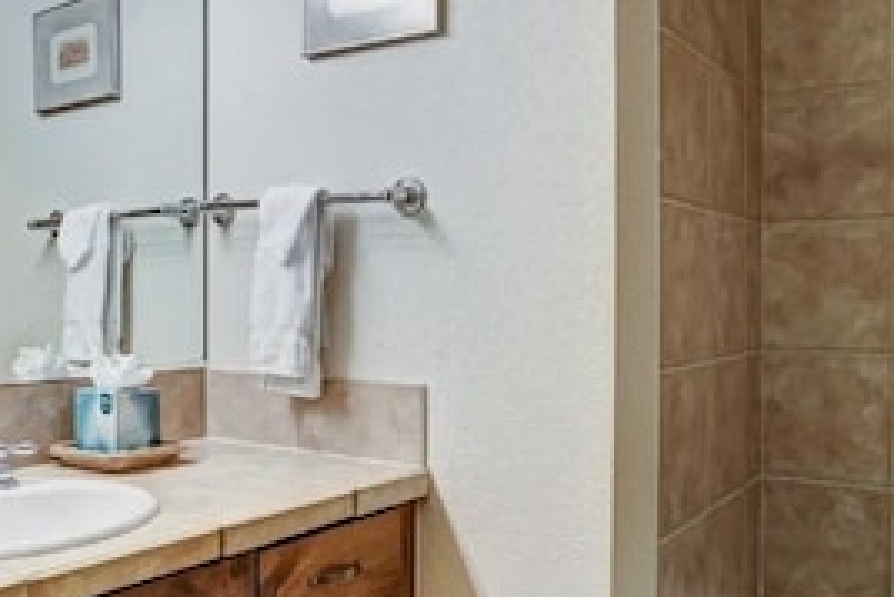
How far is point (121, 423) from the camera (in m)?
1.794
